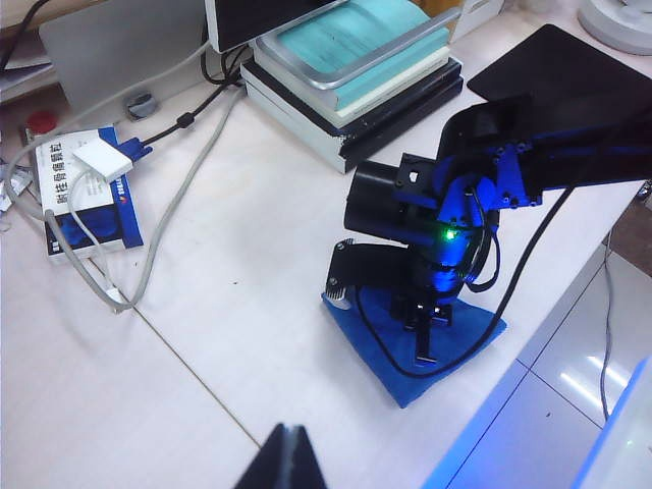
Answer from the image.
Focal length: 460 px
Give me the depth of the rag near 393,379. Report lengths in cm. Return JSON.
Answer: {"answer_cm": 48.5}
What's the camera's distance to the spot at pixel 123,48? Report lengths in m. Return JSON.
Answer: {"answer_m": 0.590}
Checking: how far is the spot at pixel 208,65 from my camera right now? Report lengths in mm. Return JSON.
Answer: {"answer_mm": 696}
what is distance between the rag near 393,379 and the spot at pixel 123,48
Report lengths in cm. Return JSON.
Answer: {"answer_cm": 52.2}
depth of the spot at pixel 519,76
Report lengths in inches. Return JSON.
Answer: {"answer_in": 32.9}
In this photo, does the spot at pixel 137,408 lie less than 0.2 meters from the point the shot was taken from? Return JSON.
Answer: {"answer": false}
